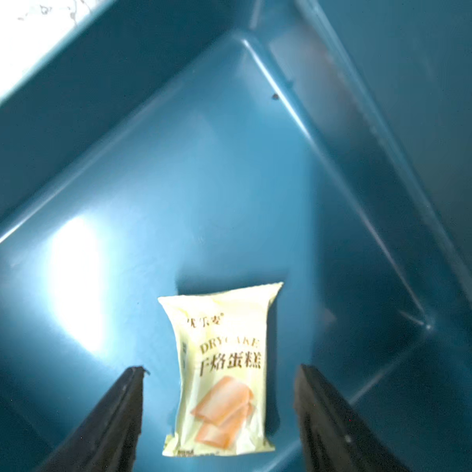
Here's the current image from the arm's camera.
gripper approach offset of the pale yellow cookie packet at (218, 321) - 34 millimeters
